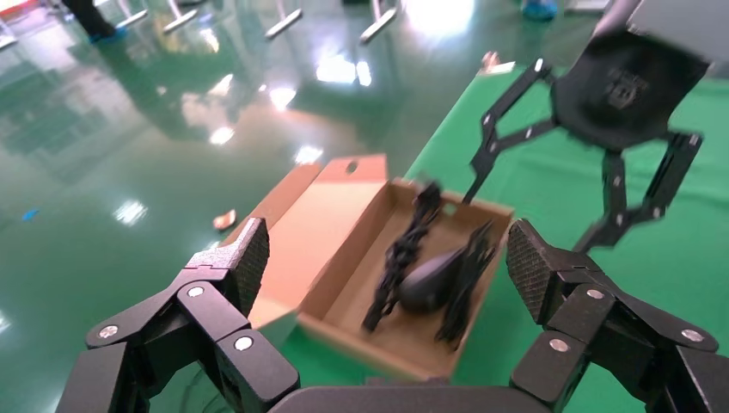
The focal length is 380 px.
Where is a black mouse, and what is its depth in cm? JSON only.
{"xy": [426, 286], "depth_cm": 43.2}
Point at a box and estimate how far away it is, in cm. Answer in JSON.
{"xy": [338, 212], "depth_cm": 57.1}
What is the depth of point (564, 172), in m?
0.56
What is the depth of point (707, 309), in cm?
39.9
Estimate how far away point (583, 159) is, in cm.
57.2
